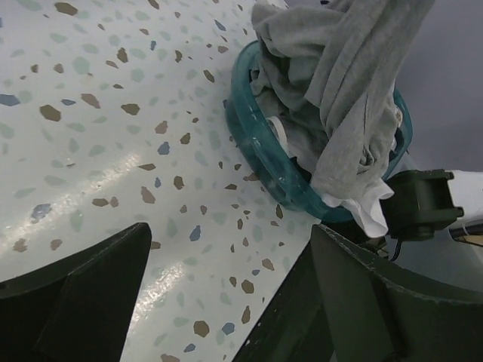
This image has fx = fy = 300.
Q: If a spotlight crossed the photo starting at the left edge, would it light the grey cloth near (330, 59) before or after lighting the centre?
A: After.
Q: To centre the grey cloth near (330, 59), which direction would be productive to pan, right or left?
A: Right.
